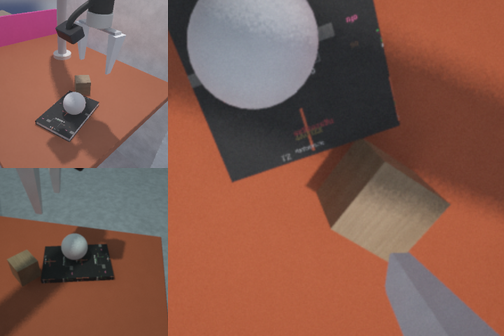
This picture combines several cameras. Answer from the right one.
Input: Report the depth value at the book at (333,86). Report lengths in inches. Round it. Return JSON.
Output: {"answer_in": 9}
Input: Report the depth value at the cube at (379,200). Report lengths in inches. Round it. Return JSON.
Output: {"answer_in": 9}
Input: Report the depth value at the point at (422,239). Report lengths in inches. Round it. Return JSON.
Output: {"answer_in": 12}
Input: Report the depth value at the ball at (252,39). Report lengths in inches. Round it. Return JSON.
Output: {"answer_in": 6}
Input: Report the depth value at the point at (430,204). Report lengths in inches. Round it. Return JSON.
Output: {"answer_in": 10}
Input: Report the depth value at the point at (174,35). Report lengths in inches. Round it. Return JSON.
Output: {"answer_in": 8}
